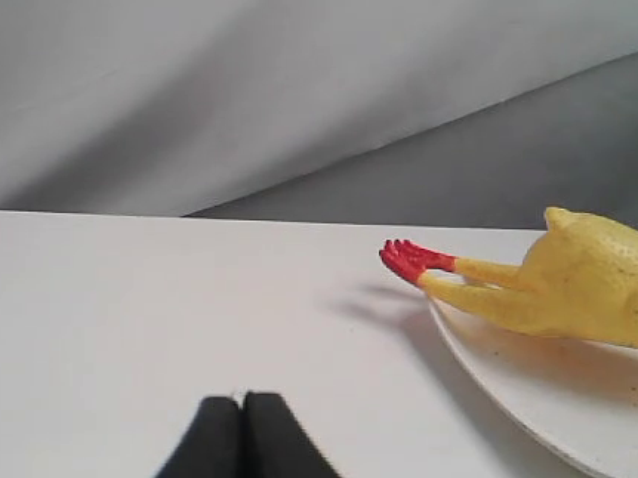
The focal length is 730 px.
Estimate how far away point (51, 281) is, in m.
0.577
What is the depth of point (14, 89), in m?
0.835
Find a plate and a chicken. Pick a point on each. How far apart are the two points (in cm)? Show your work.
Plate: pixel (625, 415), depth ≈ 45.1 cm
Chicken: pixel (598, 281), depth ≈ 44.6 cm
Gap across the image ≈ 8.4 cm
Depth gap = 45.1 - 44.6 = 0.5 cm
Distance = sqrt(gap across the image^2 + depth gap^2) = sqrt(8.4^2 + 0.5^2) = 8.4 cm
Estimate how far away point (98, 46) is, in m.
0.814
